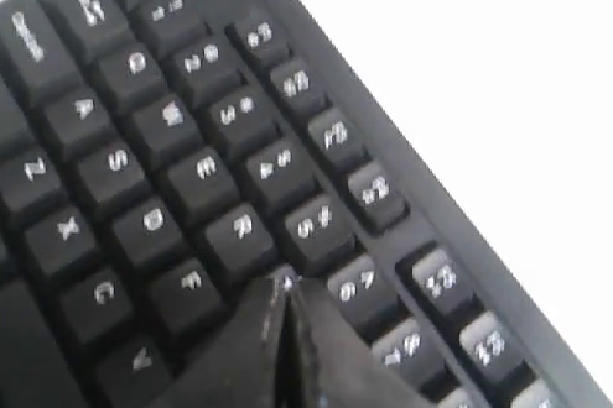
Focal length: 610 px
[INFO] the keyboard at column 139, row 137 lateral side vs the fingertips: left
[INFO] TCP approach offset of the keyboard (metres): 0.059
[INFO] the keyboard height off gripper centerline, wrist view (metres; use signs: + is up): +0.028
